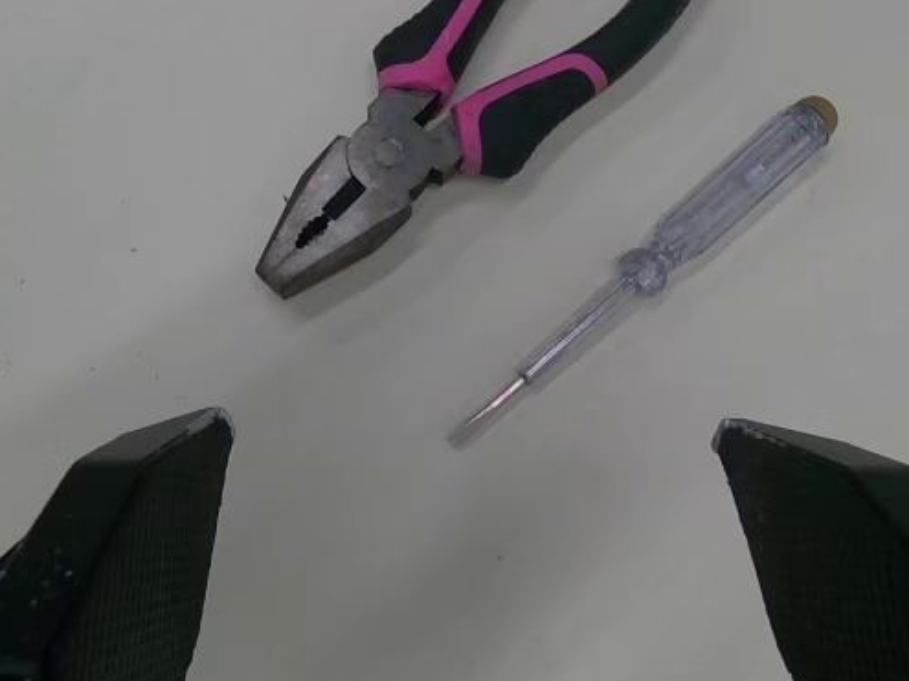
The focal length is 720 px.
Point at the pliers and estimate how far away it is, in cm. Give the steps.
Location: (357, 191)
Opposite edges: (412, 20), (533, 151)
Apparent size = √((533 - 412)² + (151 - 20)²) = 178 px
True size ≈ 4.6 cm
Depth = focal length × true size / apparent size = 720 × 4.6 / 178 = 18.6 cm
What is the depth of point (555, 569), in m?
0.18
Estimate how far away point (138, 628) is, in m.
0.07
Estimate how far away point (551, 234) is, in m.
0.19
